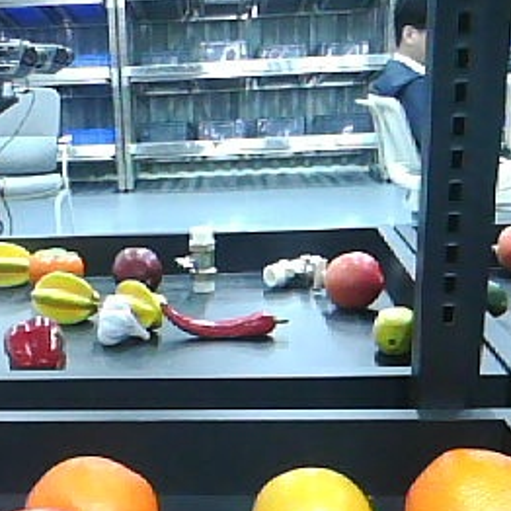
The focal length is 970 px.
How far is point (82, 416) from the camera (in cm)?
82.1
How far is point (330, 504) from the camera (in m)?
0.64
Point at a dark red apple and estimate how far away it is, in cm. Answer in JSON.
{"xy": [355, 275], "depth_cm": 128.7}
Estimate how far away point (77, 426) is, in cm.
81.4
